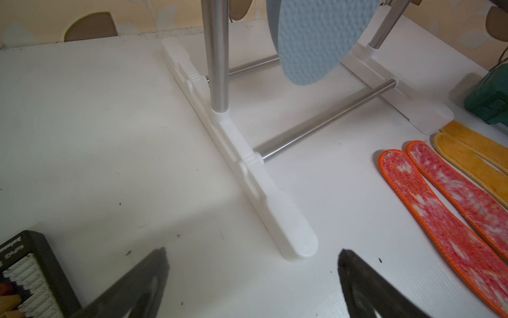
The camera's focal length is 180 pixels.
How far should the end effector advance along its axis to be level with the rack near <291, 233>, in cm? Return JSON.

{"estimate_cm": 6.8}

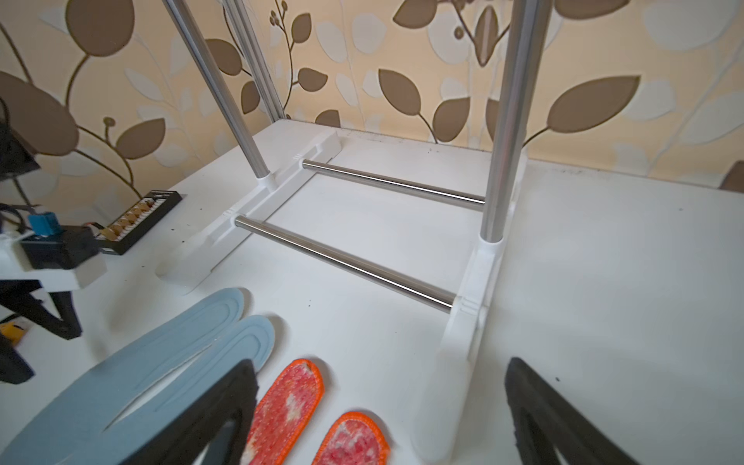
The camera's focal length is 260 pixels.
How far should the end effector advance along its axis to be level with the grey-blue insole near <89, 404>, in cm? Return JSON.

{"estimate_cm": 10.6}

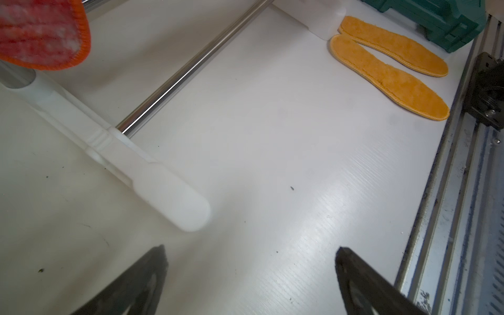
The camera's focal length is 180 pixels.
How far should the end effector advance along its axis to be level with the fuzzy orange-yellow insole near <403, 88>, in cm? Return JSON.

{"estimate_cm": 26.2}

